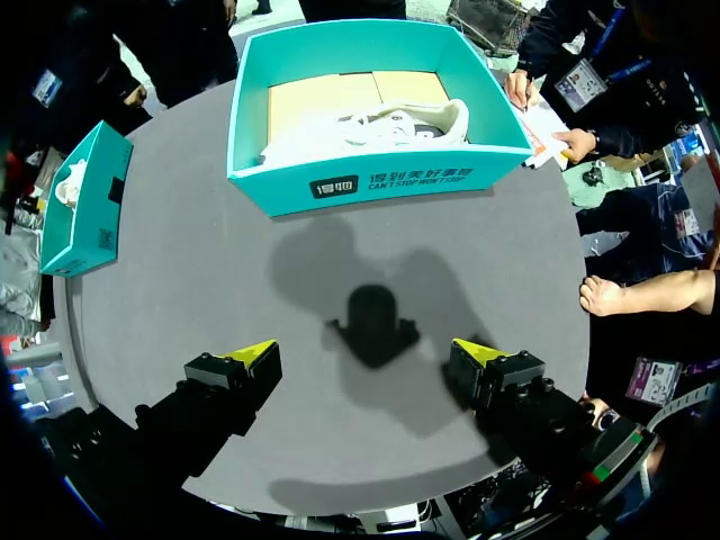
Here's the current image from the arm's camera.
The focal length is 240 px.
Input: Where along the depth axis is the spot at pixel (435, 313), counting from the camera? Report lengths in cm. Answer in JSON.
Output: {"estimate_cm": 33.8}
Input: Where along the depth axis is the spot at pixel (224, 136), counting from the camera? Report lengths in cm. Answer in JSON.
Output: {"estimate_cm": 34.8}
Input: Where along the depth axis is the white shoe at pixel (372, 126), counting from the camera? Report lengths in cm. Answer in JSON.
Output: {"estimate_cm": 25.8}
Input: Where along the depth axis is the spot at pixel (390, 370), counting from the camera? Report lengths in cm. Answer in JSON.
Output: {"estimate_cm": 32.4}
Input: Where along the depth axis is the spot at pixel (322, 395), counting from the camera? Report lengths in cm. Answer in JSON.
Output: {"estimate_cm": 31.2}
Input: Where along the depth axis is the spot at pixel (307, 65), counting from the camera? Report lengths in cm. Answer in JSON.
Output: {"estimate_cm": 32.9}
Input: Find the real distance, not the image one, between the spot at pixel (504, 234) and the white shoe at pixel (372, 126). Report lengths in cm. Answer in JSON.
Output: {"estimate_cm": 28.0}
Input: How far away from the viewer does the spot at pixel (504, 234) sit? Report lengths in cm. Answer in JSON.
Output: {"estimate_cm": 36.2}
